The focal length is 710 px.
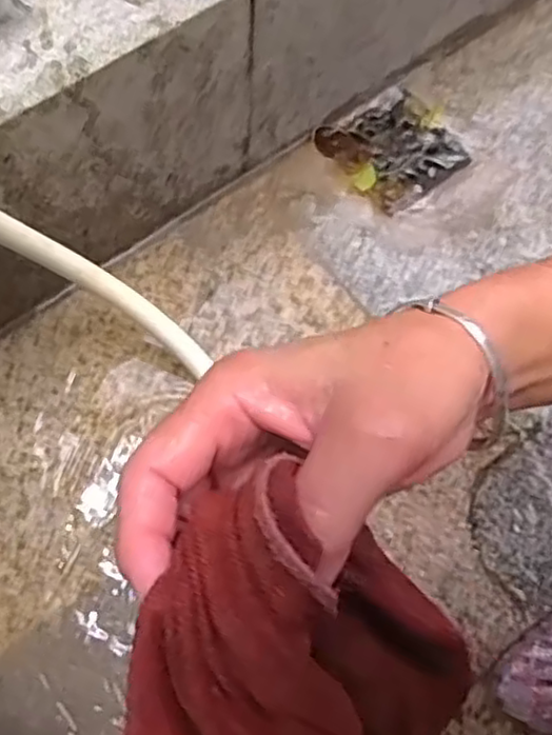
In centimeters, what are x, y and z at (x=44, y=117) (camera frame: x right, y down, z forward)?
(-12.9, -14.0, 38.3)

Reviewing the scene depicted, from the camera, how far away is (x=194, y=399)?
0.710ft

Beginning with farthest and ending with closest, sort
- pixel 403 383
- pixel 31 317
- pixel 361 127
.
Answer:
pixel 361 127 > pixel 31 317 > pixel 403 383

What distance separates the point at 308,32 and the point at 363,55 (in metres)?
0.09

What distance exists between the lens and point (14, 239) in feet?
1.35

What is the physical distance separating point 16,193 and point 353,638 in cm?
32.6

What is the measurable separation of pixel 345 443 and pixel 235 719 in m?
0.08

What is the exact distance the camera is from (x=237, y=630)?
179 millimetres

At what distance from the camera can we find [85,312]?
548 millimetres

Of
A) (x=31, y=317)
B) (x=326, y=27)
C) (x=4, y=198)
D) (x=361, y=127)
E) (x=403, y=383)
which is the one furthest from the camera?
(x=361, y=127)

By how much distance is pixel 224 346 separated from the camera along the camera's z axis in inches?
21.49

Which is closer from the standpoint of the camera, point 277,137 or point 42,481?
point 42,481

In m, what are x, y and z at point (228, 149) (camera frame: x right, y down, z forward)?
(-0.038, -0.169, 0.541)

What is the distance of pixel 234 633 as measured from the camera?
0.589 feet

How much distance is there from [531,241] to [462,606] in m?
0.29

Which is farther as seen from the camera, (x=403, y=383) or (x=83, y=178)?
(x=83, y=178)

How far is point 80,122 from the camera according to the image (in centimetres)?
40.5

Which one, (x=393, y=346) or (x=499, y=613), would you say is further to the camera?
(x=499, y=613)

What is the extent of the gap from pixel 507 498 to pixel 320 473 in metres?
0.36

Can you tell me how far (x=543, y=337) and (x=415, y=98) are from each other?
17.08 inches

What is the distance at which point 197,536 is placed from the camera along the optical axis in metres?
0.20

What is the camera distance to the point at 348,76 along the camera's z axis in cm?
55.9

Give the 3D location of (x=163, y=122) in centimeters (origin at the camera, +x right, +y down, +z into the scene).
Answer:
(-7.5, -16.3, 46.1)
